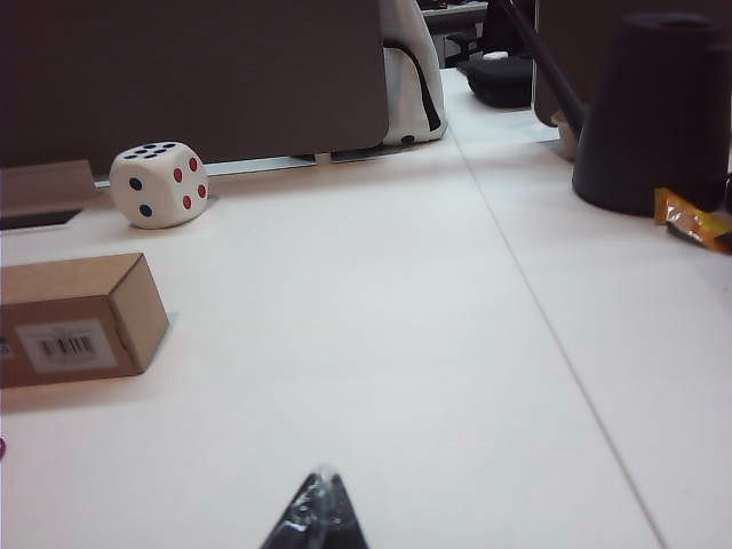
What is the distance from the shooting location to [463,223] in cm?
53.8

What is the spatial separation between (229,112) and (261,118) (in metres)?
0.044

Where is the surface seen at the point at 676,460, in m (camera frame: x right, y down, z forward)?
(0.154, 0.095, 0.264)

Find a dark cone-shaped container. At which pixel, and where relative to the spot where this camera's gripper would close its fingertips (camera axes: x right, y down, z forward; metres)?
(657,114), offset (0.263, -0.178, 0.372)

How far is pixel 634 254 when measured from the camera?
44.6 centimetres

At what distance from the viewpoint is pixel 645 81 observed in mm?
463

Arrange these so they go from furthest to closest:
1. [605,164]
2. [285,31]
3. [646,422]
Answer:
[285,31] > [605,164] > [646,422]

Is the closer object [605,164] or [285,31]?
[605,164]

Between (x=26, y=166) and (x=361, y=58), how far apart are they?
0.508 meters

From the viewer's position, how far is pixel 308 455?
0.293 metres

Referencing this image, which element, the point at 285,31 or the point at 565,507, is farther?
the point at 285,31

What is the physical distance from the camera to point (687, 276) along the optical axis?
0.408 m

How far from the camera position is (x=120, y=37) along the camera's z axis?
0.664 meters

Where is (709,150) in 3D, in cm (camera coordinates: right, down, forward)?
(30.3, -11.0, 47.0)

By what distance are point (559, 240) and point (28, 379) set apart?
447 millimetres

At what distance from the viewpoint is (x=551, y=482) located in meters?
0.261

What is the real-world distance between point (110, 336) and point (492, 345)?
0.863 ft

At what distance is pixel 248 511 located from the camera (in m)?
0.266
